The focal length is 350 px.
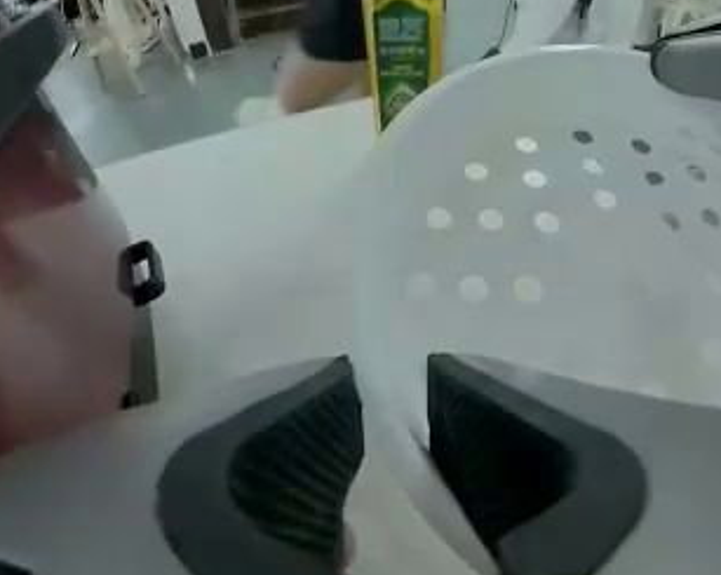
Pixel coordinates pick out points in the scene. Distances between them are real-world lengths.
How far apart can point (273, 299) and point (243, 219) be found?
72mm

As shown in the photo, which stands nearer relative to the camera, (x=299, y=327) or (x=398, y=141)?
(x=398, y=141)

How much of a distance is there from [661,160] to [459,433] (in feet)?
0.548

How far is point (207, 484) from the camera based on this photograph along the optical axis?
0.061m

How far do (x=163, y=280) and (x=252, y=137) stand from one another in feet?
0.694

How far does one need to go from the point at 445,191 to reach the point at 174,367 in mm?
163

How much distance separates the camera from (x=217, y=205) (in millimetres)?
249

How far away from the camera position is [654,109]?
0.435 ft

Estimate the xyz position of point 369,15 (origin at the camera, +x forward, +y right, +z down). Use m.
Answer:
(0.171, 0.003, -0.161)

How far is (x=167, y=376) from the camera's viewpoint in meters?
0.181

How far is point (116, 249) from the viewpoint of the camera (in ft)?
0.398

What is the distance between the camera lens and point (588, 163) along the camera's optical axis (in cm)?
14.8

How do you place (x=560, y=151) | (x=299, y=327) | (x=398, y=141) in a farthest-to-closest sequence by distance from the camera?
1. (x=299, y=327)
2. (x=560, y=151)
3. (x=398, y=141)

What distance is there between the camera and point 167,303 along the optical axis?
20.7 cm

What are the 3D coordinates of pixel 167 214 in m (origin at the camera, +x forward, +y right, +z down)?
(0.250, -0.146, -0.049)

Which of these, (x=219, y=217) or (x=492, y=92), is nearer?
(x=492, y=92)

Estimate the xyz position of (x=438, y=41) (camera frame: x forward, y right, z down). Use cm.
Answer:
(17.7, 4.7, -14.8)

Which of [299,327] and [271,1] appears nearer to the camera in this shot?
[299,327]

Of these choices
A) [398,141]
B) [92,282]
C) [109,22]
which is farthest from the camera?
[109,22]

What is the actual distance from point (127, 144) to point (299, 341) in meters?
1.626

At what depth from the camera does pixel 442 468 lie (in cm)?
10.4

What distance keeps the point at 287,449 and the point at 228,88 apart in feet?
5.788

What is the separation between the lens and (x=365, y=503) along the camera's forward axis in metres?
0.144
